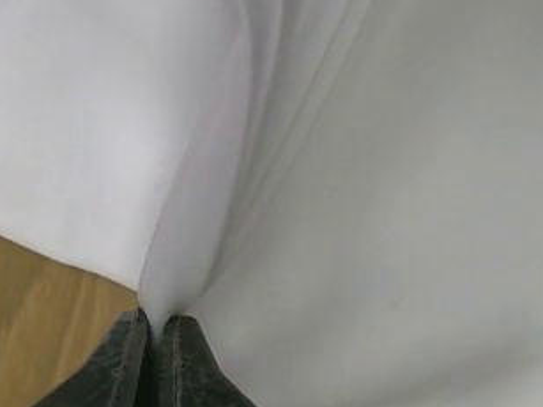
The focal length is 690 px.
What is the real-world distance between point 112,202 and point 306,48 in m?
0.094

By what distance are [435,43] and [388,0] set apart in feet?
0.078

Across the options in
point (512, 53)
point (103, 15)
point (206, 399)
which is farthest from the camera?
point (512, 53)

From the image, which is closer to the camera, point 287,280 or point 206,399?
point 206,399

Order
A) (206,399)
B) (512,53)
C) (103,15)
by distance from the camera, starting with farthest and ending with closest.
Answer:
1. (512,53)
2. (103,15)
3. (206,399)

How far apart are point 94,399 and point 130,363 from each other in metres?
0.016

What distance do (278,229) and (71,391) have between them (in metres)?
0.178

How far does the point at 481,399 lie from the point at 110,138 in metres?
0.172

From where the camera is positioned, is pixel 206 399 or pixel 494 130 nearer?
pixel 206 399

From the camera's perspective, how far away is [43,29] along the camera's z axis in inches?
8.81

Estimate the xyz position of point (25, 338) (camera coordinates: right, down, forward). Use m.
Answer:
(-0.086, 0.047, 0.232)

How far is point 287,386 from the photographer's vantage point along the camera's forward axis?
27.5 cm

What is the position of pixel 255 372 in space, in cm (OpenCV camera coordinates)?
(-0.7, 6.7, 27.4)

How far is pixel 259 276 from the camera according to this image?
268 mm

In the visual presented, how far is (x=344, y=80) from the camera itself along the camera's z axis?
267mm

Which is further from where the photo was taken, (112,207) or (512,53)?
(512,53)

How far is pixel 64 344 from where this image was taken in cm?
22.9

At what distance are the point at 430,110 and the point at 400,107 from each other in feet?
0.036

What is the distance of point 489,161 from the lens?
26.9 cm

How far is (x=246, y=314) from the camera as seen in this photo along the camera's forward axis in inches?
10.57

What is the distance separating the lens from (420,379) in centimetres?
27.4

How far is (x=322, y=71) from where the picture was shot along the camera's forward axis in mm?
265

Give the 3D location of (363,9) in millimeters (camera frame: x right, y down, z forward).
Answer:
(33, -70, 263)
